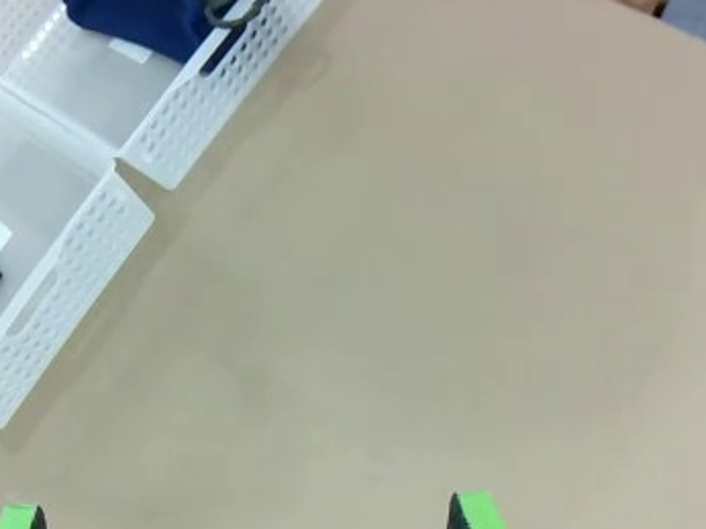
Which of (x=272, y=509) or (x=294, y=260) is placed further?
(x=294, y=260)

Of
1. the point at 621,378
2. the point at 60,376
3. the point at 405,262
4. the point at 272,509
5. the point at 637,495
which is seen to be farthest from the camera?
the point at 60,376

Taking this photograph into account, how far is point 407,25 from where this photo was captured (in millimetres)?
509

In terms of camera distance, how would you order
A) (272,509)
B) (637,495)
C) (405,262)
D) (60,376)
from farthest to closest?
(60,376) → (405,262) → (272,509) → (637,495)

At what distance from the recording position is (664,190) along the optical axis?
1.354ft

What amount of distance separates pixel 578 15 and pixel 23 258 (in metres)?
0.443

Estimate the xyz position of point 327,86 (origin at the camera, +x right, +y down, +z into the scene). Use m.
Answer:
(-0.016, -0.124, 0.509)

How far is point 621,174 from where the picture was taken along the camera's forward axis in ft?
1.393

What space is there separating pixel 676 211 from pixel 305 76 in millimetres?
267

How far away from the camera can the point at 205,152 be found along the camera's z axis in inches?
20.45

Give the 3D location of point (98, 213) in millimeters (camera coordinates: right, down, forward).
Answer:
(-161, -34, 453)

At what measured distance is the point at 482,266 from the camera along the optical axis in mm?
428

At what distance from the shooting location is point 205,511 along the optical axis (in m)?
0.419

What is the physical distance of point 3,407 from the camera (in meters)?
0.469

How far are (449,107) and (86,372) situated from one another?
0.301m

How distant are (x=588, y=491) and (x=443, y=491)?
78 millimetres

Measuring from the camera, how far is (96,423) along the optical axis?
46.2cm

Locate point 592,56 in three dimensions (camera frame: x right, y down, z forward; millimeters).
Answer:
(159, -135, 458)

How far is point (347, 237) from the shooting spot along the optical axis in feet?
1.509

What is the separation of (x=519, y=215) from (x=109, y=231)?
262 mm

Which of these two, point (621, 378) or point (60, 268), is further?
point (60, 268)

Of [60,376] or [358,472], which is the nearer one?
[358,472]

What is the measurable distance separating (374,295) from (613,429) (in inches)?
6.27
